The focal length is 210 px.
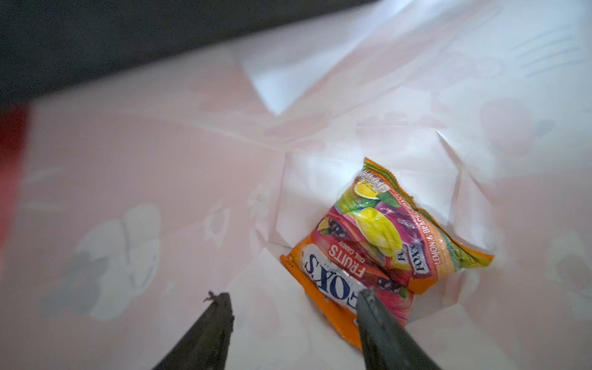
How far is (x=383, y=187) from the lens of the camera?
227 mm

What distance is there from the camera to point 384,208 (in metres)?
0.215

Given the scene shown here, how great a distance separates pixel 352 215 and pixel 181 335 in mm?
233

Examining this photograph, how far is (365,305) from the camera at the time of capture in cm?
8.3

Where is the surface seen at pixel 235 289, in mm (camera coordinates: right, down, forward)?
(-72, 118, 244)

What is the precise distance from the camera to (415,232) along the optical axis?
0.200 m

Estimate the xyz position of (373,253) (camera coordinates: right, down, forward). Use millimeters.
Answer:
(77, 65, 204)

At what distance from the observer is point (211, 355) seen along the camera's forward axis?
0.074 metres

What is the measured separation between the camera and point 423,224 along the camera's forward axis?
205 mm

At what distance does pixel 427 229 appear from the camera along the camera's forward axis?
0.663 ft

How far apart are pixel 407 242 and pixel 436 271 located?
0.110 ft

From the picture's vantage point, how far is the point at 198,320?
0.244 ft

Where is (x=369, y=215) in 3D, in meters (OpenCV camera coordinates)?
(0.076, 0.032, 0.213)

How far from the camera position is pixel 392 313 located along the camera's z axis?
0.202 metres
